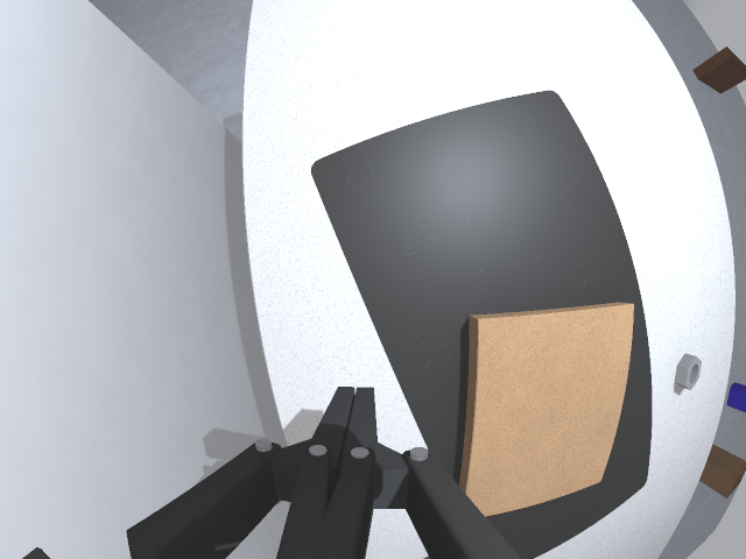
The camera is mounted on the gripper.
how far sideways is the nut located at (685, 369) from the tool tip
a. right by 0.37 meters
b. left by 0.37 meters
a

Would lining up on the box located at (542, 402) mean heading right?
a. Yes
b. No
a

Gripper needs to go left or right to reach the surface at (644, 141)?
a. left
b. right
b

If you want to line up with the surface at (316, 246), is it a left or a right move?
a. left
b. right
a

What forward distance along the gripper's pointing direction separates the fingertips from the box located at (542, 402)?
a. 0.13 meters
b. 0.07 meters
b

What lateral correction lines the TCP up with the surface at (585, 427)?
a. left by 0.19 meters
b. right by 0.19 meters
b

